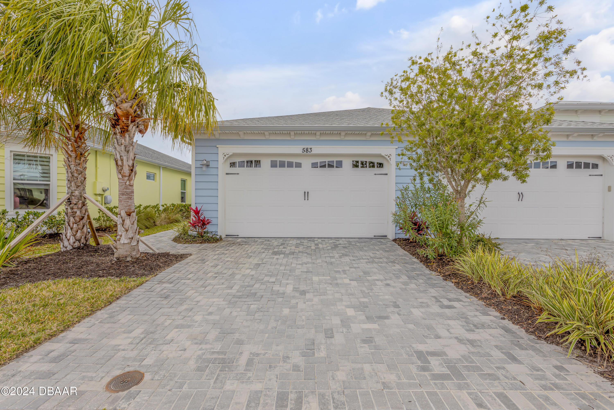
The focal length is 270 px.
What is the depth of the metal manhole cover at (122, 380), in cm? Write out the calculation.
Opposite edges: (105, 389), (143, 373)
Real size: about 29.6 cm
Apparent size = sqrt((143 - 105)^2 + (389 - 373)^2) = 41 px
Depth = focal length * real size / apparent size = 270 * 29.6 / 41 = 194.9 cm
